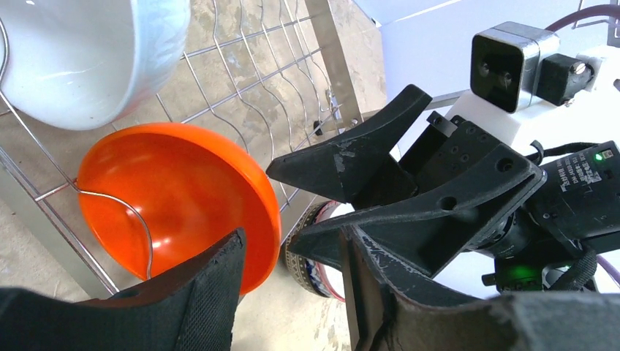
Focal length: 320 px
The distance between the lens and the spot at column 327, row 93 is 0.527 meters.
The spot at column 477, row 202 is at a depth of 0.151 meters.
A straight line from the spot at column 413, row 190 to the spot at column 327, row 93 would be 0.358 meters long.
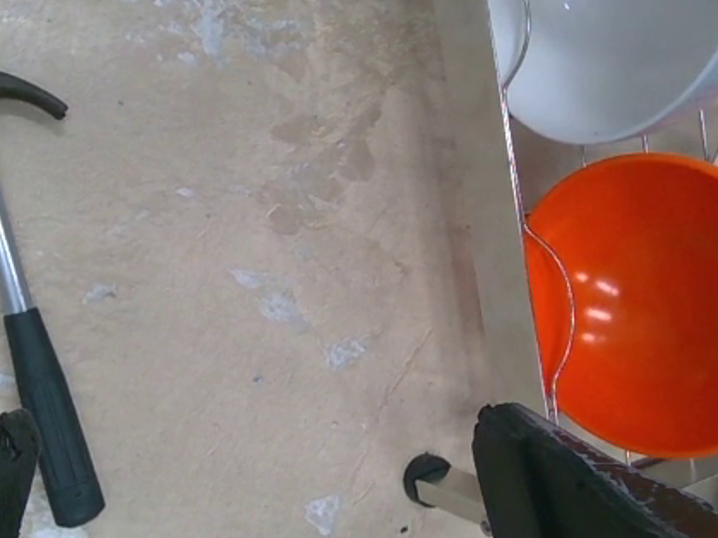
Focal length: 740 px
The distance between the lens and the spot at column 665, row 302 is 0.296 meters.
The spot at column 514, row 442 is at a depth of 0.129 meters.
A straight line from the spot at column 542, row 434 to the spot at column 110, row 199 would be 0.202 meters long.
